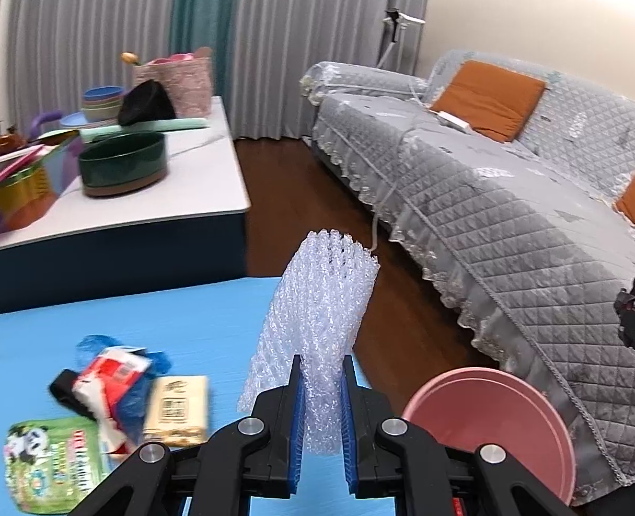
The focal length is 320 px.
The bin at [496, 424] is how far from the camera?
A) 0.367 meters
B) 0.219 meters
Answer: A) 0.367 meters
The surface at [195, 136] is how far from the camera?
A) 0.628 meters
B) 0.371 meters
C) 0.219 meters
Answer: A) 0.628 meters
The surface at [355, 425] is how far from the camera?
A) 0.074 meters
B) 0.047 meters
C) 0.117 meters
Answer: A) 0.074 meters
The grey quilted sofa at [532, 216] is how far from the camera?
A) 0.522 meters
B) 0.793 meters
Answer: A) 0.522 meters
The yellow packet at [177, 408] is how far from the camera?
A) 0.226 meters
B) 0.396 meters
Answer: A) 0.226 meters
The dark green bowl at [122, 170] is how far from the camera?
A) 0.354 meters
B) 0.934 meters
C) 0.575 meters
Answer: A) 0.354 meters
